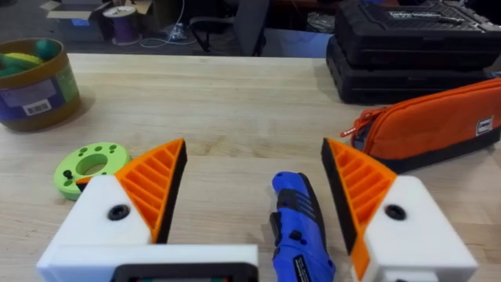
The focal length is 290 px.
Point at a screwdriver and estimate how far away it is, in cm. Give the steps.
Pixel: (297, 227)
Endpoints: (271, 229), (323, 225)
Size in pixels = sqrt((323 - 271)**2 + (229 - 225)**2) = 52 px
Actual size ~ 5.1 cm
Depth = focal length * actual size / size in pixels = 290 * 5.1 / 52 = 28.4 cm
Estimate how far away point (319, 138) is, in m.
0.431
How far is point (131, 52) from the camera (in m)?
2.694
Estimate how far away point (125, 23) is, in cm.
275.0
